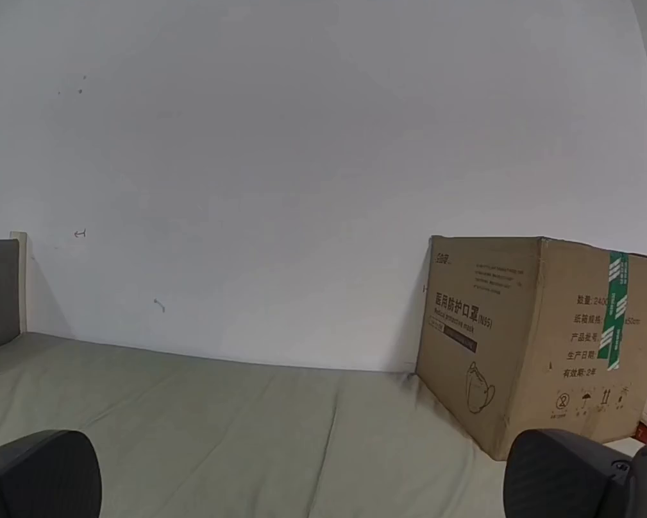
Distance of the point at <345, 424> from the lens? [centimetres] A rough figure will do. Say it as you would aloud. Eighty-one centimetres.
How far away from the viewer does the point at <308, 233> sit? [centimetres] A rough figure will do. Say it as you would aloud. One hundred twenty centimetres.
Please tell me the depth of the point at <29, 36> as seen from the camera. [centimetres] A rough figure will do. Say it as you would aloud. One hundred three centimetres.
Find the distance between the point at <5, 413> and the camera. [centimetres] A rough figure will do. Say it as you would aloud. Fifty-four centimetres.
Estimate depth: the point at <260, 25>. [centimetres] A rough figure will do. Say it as you would aloud. One hundred fourteen centimetres.
Depth reading at the point at <526, 12>? [centimetres] A rough figure will do. Say it as you would aloud. One hundred twenty-four centimetres.
